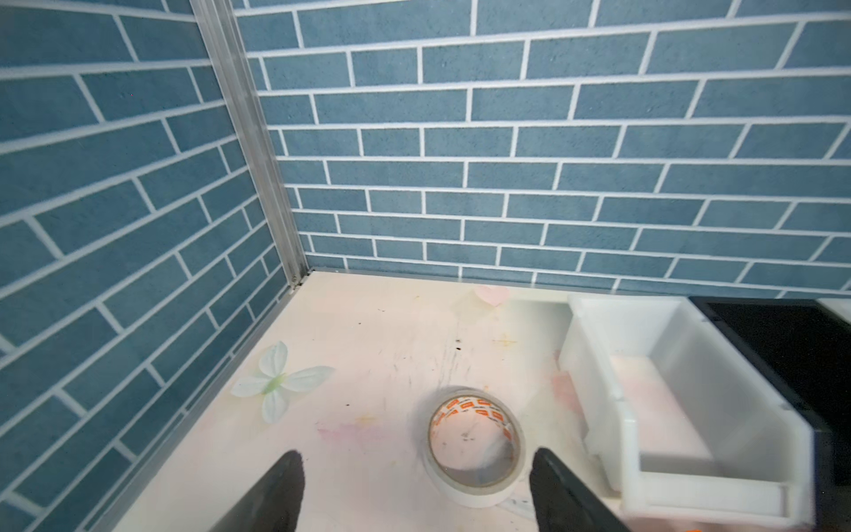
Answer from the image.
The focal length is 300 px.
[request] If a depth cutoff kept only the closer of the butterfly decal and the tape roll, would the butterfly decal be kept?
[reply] no
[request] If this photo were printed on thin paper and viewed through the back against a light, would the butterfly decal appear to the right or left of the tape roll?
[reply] right
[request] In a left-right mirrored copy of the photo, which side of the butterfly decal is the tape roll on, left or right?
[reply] left
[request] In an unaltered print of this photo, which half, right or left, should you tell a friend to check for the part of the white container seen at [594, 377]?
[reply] right
